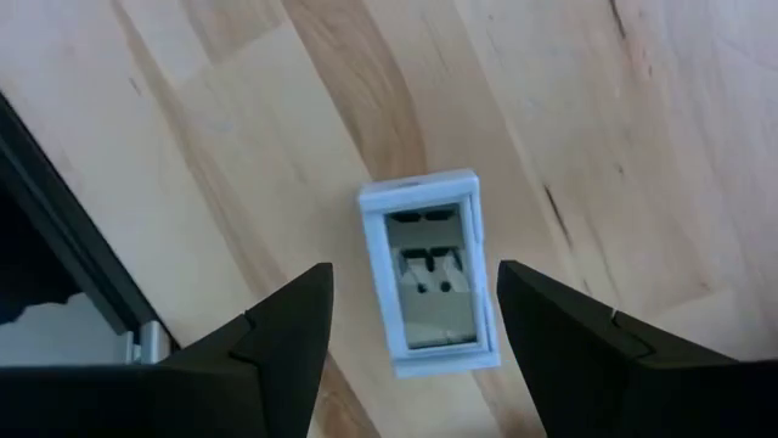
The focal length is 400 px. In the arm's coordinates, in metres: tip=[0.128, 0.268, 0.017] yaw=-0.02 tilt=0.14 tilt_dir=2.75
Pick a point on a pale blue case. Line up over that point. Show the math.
Pale blue case: at (428, 274)
Where the gripper would land: (427, 267)
Gap right in the picture ≈ 0.000 m
Gap up in the picture ≈ -0.002 m
Picture right, in the arm's axes = (cos(yaw), sin(yaw)) = (cos(-0.02), sin(-0.02)) = (1.000, -0.020)
Picture up, in the arm's axes = (-sin(yaw), cos(yaw)) = (0.020, 1.000)
Move = gap right · picture right + gap up · picture up = 0.000 · (1.000, -0.020) + (-0.002) · (0.020, 1.000) = (0.000, -0.002) m
New position = tip + move = (0.128, 0.268) + (0.000, -0.002) = (0.128, 0.266) m
Distance to move = √(0.000² + (-0.002)²) = 0.002 m
Lined up to begin with (within 0.02 m)? 0.002 < 0.02, so yes
